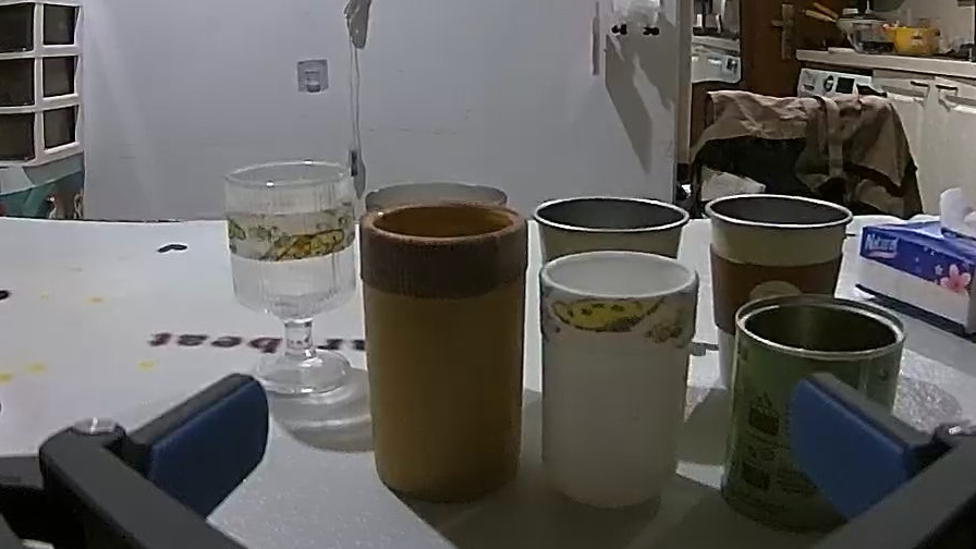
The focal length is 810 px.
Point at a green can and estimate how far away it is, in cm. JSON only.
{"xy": [764, 492], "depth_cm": 30.7}
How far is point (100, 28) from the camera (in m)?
1.348
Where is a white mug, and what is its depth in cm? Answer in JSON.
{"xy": [618, 310], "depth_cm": 29.6}
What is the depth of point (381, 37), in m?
1.400
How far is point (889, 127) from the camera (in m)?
1.432
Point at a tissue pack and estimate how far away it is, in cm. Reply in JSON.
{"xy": [963, 281], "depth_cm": 49.6}
